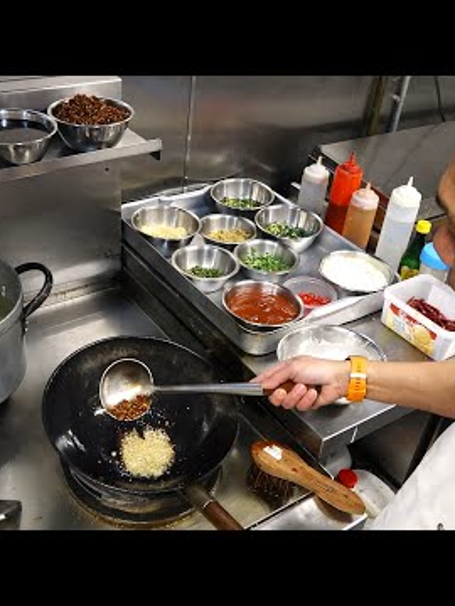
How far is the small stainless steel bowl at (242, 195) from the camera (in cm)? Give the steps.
Edges: (209, 189), (274, 202)
Real span: about 26.1 cm
Span in the image = sqrt((274 - 209)^2 + (202 - 189)^2) = 66 px
Focal length: about 610 px
Distance = focal length * real span / span in the image = 610 * 26.1 / 66 = 241.2 cm
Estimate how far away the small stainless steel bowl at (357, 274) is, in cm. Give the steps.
Edges: (324, 256), (385, 287)
Real span: about 24.1 cm
Span in the image = sqrt((385 - 324)^2 + (287 - 256)^2) = 68 px
Distance = focal length * real span / span in the image = 610 * 24.1 / 68 = 216.2 cm
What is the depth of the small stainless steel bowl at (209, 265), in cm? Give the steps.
Edges: (180, 248), (222, 287)
Real span: about 19.9 cm
Span in the image = sqrt((222 - 180)^2 + (287 - 248)^2) = 57 px
Distance = focal length * real span / span in the image = 610 * 19.9 / 57 = 213.0 cm
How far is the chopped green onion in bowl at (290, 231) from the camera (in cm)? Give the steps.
Edges: (266, 228), (310, 233)
Real span: about 16.8 cm
Span in the image = sqrt((310 - 266)^2 + (233 - 228)^2) = 44 px
Distance = focal length * real span / span in the image = 610 * 16.8 / 44 = 232.9 cm
